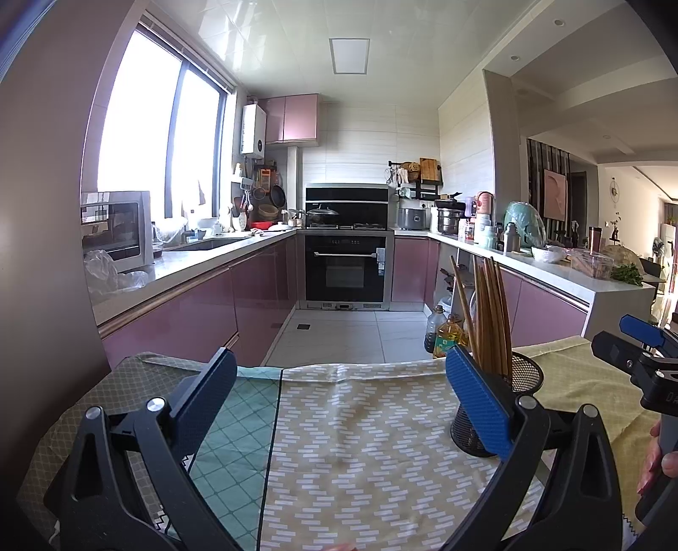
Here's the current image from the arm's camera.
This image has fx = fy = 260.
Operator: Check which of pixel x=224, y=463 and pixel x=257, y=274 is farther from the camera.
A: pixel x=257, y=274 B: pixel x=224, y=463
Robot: A
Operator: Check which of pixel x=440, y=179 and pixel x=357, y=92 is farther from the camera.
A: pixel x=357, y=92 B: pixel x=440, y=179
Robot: B
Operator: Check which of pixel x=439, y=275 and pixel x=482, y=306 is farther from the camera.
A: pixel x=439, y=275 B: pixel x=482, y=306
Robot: A
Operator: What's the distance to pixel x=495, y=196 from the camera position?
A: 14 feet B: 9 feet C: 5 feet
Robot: C
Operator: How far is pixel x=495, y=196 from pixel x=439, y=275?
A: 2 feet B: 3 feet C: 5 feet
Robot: B
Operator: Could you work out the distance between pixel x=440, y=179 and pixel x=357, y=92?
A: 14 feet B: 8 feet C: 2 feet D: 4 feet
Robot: D
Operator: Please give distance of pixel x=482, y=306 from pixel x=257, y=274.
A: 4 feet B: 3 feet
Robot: A
